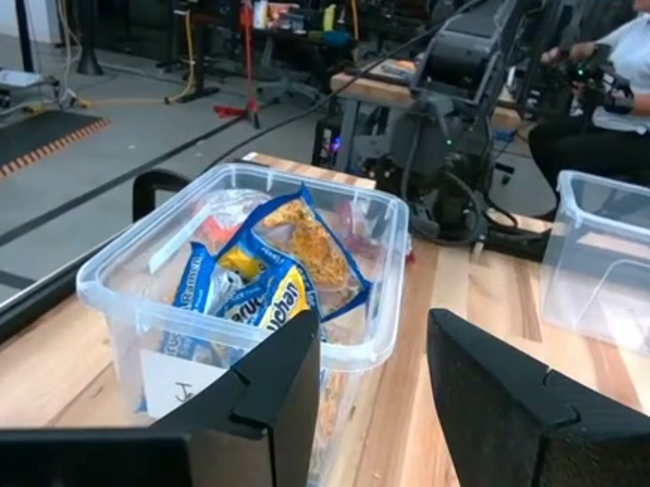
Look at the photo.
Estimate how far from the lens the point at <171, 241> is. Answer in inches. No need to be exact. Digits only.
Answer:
15
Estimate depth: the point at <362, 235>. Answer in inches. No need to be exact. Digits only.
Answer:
19
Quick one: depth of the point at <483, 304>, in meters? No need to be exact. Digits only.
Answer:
0.63
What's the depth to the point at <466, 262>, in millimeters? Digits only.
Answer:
734
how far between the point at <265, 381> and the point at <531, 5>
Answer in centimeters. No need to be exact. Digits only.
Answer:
70
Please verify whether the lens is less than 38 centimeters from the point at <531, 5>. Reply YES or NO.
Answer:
NO
